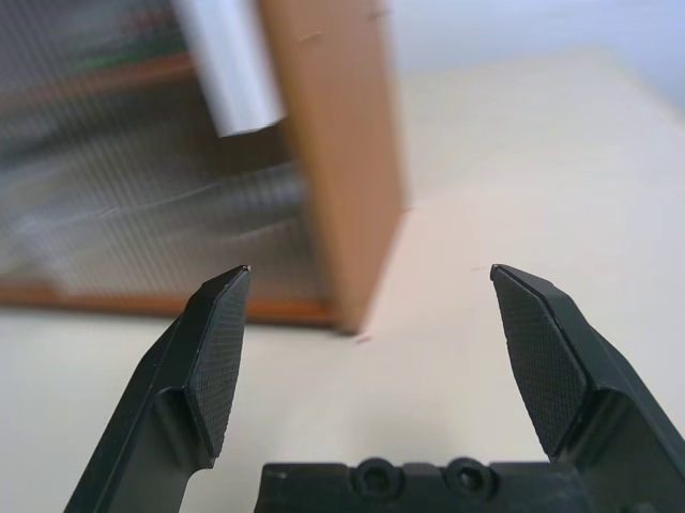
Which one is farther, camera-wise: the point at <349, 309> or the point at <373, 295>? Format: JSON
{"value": "point at <373, 295>"}
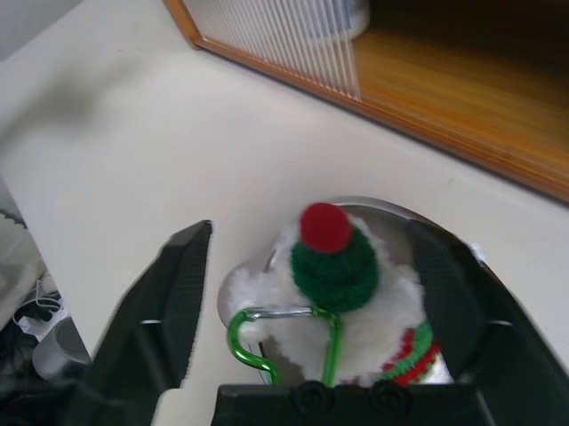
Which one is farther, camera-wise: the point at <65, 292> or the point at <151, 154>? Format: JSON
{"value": "point at <151, 154>"}
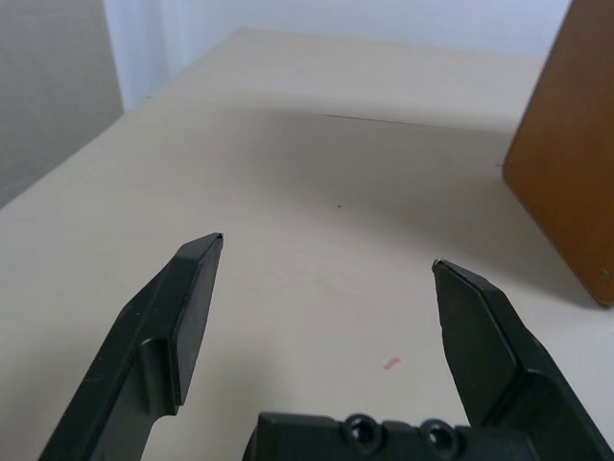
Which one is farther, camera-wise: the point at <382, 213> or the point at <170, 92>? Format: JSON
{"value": "point at <170, 92>"}
